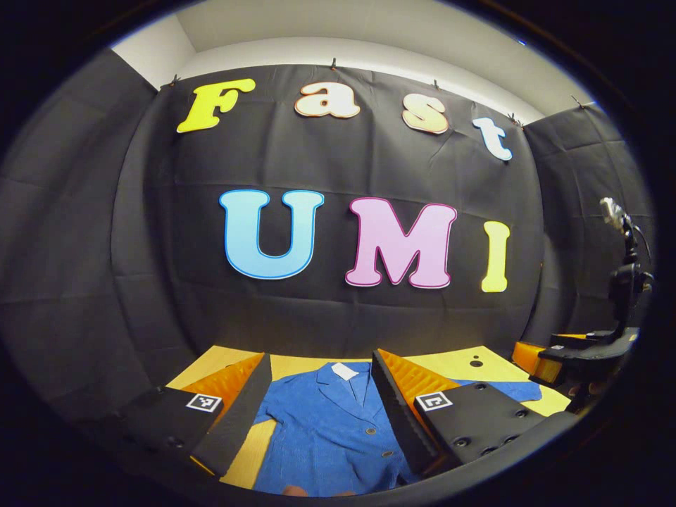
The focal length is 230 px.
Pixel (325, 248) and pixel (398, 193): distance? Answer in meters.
0.306 meters
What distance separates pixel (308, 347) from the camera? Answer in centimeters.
71.7 centimeters
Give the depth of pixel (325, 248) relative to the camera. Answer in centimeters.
68.1 centimeters
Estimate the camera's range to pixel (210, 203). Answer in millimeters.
631 millimeters
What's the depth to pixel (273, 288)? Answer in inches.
26.9 inches
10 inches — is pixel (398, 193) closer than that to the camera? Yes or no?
no
